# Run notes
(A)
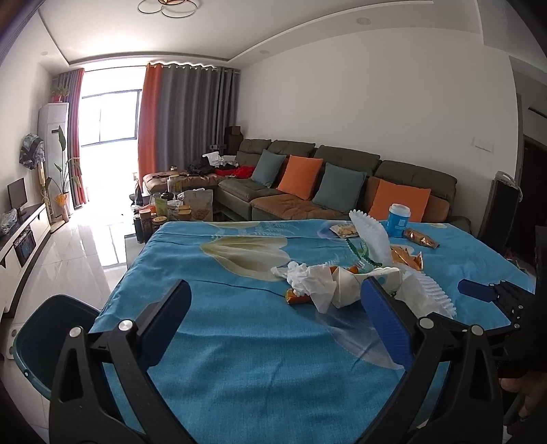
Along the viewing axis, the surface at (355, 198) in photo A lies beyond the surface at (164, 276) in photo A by one hundred thirty-one centimetres.
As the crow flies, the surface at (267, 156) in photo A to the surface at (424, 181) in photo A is one hundred seventy-four centimetres.
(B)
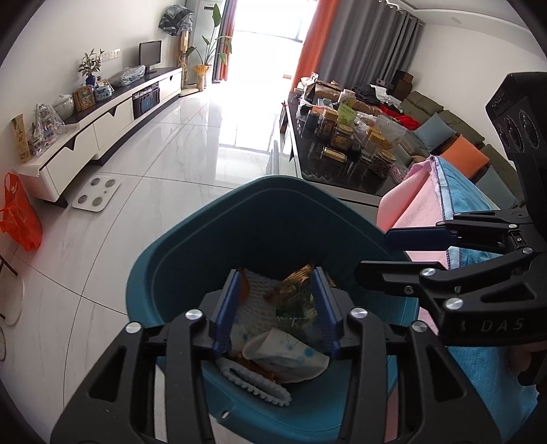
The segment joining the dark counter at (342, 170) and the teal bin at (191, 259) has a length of seventy-six centimetres.
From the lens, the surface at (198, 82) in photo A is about three hundred two centimetres away.
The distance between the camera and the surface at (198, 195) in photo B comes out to one hundred twelve centimetres.
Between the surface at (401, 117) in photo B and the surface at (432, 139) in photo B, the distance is fifty-five centimetres.
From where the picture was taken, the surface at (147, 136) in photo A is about two hundred eighty-five centimetres away.
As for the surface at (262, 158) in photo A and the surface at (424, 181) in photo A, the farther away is the surface at (262, 158) in photo A.
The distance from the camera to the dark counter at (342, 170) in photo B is eighty centimetres.
